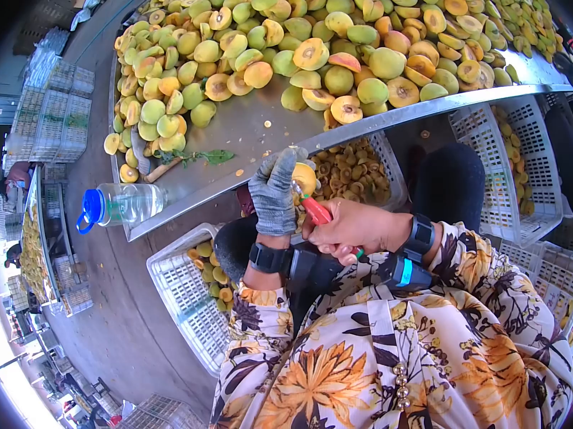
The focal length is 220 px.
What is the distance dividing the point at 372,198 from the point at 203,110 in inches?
18.40

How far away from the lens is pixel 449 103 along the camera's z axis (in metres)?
0.282

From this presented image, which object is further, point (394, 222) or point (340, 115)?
point (340, 115)

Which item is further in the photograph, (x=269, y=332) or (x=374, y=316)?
(x=269, y=332)

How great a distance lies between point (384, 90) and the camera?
313 millimetres

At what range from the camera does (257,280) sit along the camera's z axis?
298 mm

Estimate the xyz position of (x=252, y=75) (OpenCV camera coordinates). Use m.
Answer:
(-0.066, -0.268, 0.358)

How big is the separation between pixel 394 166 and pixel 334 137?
205mm

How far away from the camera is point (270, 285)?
29.5cm

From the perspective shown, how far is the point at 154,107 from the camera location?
38.5 cm

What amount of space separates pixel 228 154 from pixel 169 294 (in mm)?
597

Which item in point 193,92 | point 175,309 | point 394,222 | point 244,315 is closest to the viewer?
point 394,222

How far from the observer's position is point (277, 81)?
0.424 meters

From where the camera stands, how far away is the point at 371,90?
0.318m

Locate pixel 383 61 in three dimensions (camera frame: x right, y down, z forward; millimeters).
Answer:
(170, -276, 294)

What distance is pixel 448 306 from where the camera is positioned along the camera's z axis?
0.167 metres

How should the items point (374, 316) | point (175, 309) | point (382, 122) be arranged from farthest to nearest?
point (175, 309) → point (382, 122) → point (374, 316)

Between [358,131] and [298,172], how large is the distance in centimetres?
13.9

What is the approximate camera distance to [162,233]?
98.2 cm

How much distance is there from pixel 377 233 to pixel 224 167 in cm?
33.3

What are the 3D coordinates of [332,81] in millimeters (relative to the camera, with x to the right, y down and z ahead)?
(82, -242, 341)

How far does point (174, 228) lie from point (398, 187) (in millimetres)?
958

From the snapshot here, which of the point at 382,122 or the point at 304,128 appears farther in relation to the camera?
the point at 304,128
